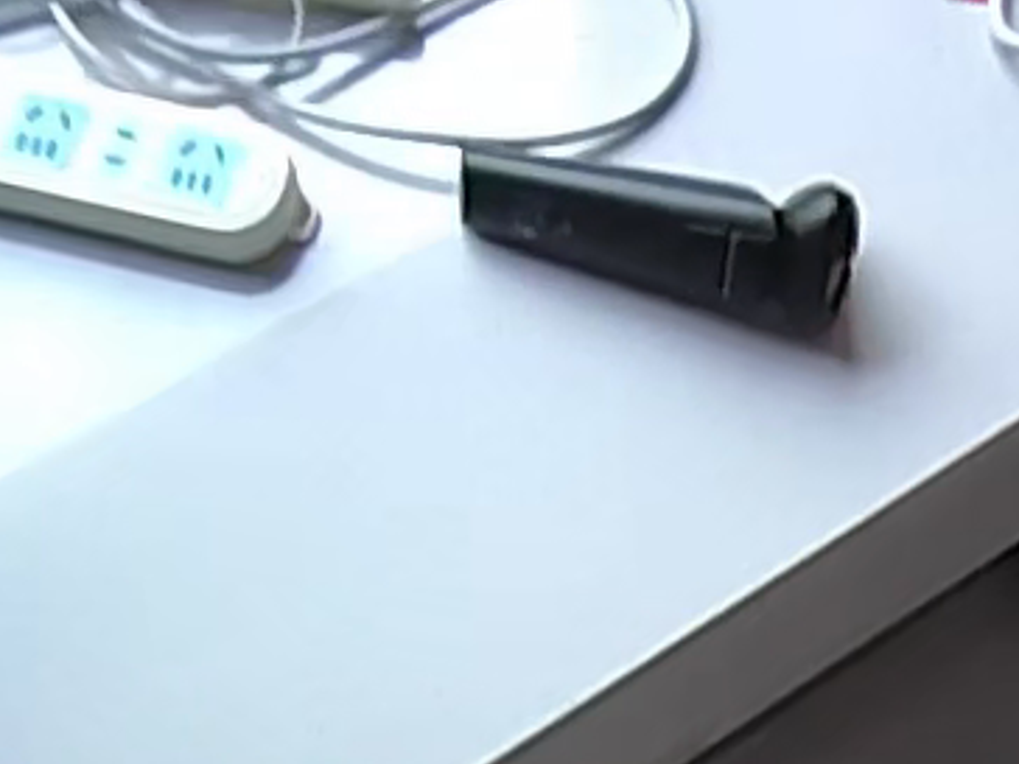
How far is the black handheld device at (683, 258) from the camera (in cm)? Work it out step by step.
Edge pixels: (460, 217), (857, 258)
Actual span ≈ 15.6 cm
Apparent span = √((857 - 460)² + (258 - 217)²) = 399 px
Focal length ≈ 1610 px
Distance from the camera = focal length × actual span / apparent span = 1610 × 15.6 / 399 = 62.9 cm
